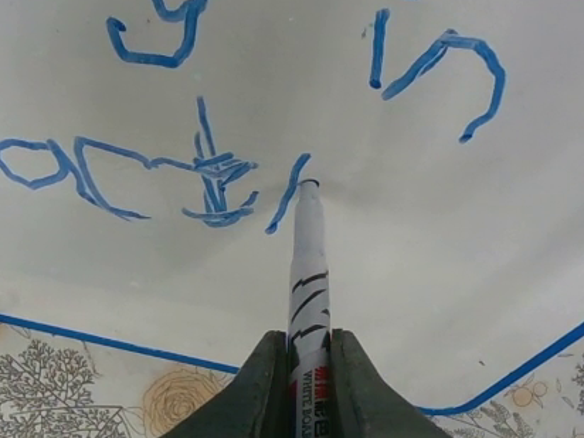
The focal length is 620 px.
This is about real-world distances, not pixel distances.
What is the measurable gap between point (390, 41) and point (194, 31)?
0.045 m

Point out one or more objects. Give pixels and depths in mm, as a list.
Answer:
- white marker (309, 278): 150 mm

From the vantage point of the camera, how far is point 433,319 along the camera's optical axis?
0.231m

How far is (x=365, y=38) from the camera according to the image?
142 mm

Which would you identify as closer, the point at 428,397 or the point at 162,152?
the point at 162,152

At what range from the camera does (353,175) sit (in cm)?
17.6

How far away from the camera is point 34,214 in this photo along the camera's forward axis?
8.03 inches

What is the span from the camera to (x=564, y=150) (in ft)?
0.526

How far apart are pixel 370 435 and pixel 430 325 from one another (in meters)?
0.158

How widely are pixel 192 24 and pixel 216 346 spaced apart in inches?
6.09

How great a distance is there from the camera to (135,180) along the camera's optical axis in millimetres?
186

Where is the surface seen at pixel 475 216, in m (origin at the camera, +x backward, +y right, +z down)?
(-0.183, 0.055, -0.001)

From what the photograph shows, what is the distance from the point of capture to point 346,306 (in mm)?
229

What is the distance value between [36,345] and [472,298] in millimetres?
195

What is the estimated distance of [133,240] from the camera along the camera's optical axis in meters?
0.209

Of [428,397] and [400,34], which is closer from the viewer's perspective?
[400,34]

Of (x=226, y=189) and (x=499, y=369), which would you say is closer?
(x=226, y=189)

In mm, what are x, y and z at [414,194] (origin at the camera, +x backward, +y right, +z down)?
(-179, 36, -7)
